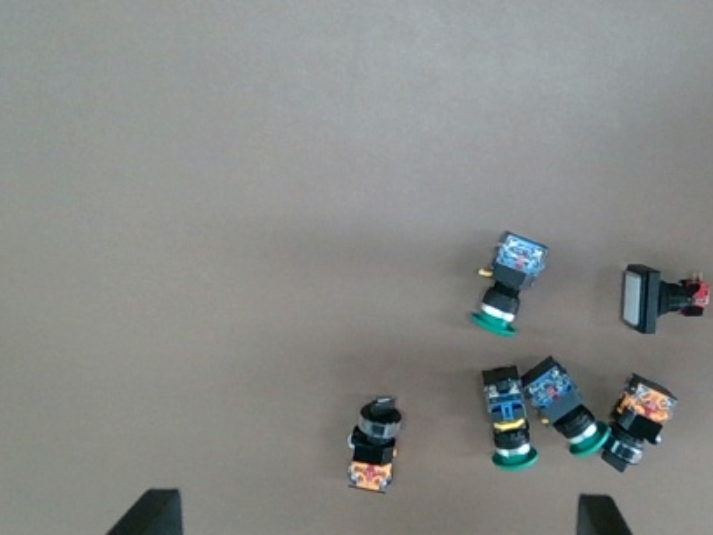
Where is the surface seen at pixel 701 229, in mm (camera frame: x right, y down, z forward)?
(280, -31, 521)

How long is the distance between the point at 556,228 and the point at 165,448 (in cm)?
38.9

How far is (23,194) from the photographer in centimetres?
58.7

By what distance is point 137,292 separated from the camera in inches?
23.28

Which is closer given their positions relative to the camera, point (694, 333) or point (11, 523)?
point (694, 333)

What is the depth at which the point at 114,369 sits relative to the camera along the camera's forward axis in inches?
23.92

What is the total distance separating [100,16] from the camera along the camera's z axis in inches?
21.69

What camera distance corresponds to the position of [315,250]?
0.565m

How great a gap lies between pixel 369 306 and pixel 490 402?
0.126 metres

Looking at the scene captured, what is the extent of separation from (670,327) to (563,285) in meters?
0.097

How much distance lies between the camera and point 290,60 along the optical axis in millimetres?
538

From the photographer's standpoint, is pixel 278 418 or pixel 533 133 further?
pixel 278 418

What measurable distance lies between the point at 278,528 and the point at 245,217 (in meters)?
0.281

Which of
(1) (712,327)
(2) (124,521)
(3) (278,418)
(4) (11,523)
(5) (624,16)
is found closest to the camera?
(2) (124,521)

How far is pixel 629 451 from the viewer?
0.534 meters

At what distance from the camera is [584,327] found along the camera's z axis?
548mm

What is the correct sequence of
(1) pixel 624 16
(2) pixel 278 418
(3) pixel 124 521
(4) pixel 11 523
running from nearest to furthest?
(3) pixel 124 521, (1) pixel 624 16, (2) pixel 278 418, (4) pixel 11 523

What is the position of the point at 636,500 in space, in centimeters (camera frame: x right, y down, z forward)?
(24.6, 20.6, 57.1)

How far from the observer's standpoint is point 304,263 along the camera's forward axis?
568 millimetres

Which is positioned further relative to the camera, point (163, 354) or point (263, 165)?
point (163, 354)

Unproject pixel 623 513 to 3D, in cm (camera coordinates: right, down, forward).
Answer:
(23.5, 21.7, 57.5)

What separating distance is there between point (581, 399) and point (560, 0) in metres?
0.316

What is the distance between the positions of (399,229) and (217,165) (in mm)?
156
